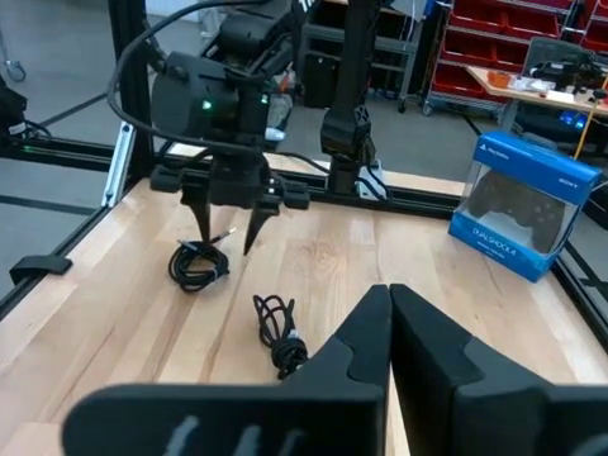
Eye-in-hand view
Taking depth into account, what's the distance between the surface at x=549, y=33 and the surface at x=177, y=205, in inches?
Approximately 172.3 inches.
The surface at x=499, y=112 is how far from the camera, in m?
Approximately 4.177 meters.
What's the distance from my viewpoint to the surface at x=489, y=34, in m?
Approximately 3.728 meters.
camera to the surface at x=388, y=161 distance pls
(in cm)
Approximately 299.6 centimeters.
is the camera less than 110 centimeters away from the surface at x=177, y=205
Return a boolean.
True
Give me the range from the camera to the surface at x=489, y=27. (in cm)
Approximately 370.8 centimeters.
